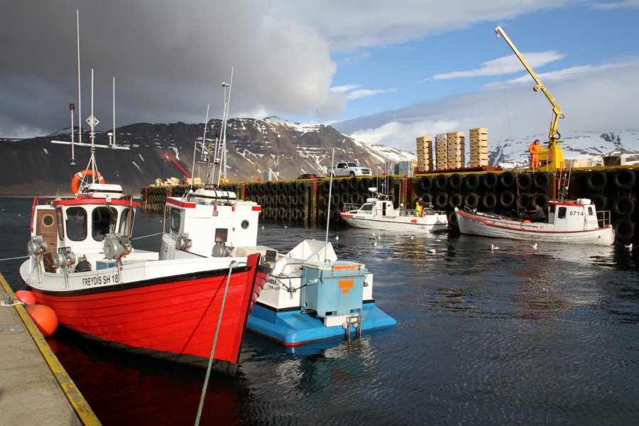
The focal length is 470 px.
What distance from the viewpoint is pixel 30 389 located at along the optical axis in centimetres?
625

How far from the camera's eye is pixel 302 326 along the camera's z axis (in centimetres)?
1032

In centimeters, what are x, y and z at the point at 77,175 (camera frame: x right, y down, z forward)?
(-703, -111, 1377)

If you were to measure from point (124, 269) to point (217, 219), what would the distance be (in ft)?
12.5

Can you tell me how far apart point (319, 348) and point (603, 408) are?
17.4 feet

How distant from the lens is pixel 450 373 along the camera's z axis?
9.23 metres

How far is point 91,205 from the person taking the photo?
12.1 m

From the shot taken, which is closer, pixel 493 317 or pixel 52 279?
pixel 52 279

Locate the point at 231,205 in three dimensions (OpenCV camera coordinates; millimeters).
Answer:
(-2328, -198, 12562)

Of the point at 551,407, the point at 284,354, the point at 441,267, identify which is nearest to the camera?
the point at 551,407

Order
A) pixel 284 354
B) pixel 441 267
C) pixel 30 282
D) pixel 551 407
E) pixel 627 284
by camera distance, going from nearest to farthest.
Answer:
pixel 551 407
pixel 284 354
pixel 30 282
pixel 627 284
pixel 441 267

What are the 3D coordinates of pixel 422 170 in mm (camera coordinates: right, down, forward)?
(10140, -4216, 46438)

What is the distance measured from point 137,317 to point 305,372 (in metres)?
3.31

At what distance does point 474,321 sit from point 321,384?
5.82m

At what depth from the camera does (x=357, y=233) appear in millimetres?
37531

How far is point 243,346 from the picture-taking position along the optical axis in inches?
405

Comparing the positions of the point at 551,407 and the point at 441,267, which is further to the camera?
the point at 441,267

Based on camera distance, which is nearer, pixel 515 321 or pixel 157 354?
pixel 157 354

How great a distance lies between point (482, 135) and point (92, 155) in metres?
35.7

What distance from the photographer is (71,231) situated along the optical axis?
1215cm

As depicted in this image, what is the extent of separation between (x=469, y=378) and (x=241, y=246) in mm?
6269

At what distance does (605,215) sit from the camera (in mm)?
30891

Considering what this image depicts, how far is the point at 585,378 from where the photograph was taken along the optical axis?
906 centimetres
